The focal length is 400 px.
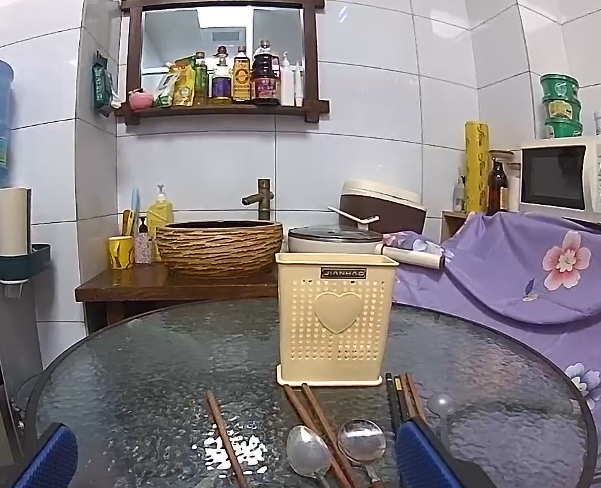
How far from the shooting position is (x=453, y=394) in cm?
45.8

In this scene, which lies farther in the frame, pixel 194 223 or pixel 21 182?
pixel 194 223

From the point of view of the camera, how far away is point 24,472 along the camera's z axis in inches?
2.62

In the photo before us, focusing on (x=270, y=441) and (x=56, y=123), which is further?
(x=56, y=123)

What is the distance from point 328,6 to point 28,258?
1437mm

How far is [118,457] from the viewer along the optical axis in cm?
29.7

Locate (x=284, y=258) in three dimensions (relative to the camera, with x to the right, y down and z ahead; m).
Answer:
(-0.019, 0.018, 0.494)

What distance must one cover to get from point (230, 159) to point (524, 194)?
106.4 centimetres

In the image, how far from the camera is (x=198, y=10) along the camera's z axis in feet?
4.473

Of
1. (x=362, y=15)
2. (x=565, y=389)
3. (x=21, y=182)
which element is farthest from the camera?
(x=362, y=15)

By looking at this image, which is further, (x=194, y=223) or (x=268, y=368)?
(x=194, y=223)

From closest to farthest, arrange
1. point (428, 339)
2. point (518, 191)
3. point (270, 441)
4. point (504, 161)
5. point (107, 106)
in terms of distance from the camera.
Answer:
point (270, 441), point (428, 339), point (107, 106), point (518, 191), point (504, 161)

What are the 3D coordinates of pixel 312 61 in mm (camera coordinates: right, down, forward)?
(66, -708, 1430)

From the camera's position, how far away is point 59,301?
1.008 meters

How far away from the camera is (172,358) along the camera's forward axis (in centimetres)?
54.1

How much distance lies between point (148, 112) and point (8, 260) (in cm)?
76.0

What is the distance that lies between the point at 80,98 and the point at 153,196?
0.505 m

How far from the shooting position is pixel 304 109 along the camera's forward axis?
140.4 centimetres

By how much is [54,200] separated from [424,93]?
144.1cm

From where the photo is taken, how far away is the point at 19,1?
872mm

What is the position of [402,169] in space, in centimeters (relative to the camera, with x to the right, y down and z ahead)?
(41.6, -30.9, 156.6)

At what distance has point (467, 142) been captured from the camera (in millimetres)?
1449

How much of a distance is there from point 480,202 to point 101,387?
4.615ft
